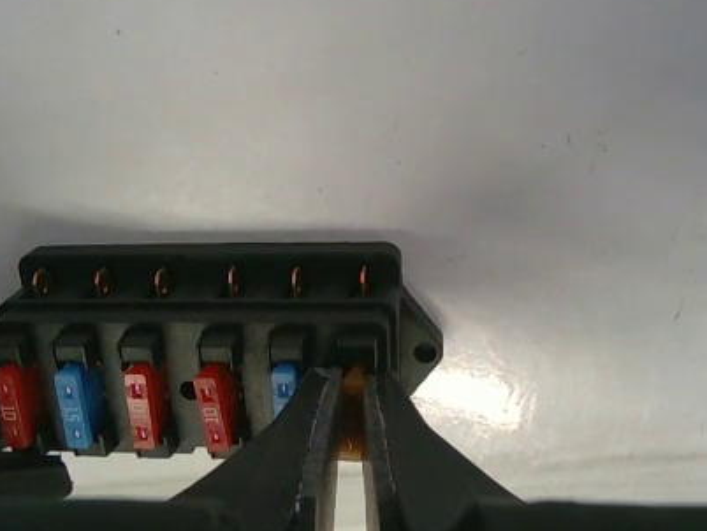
What distance separates point (169,101) from the camera, in m? Digits only. Answer: 0.160
How far does point (530,461) lie from the point of view of this shot, in m? Digits only. Answer: 0.187
how far point (530,461) from point (169,101)
(Unit: m) Digits only. Answer: 0.131
What is the depth value of point (373,334), in m? Digits only. Answer: 0.146
Measure point (298,78) to point (373,334), straight line. (Unit: m) Digits only. Answer: 0.059
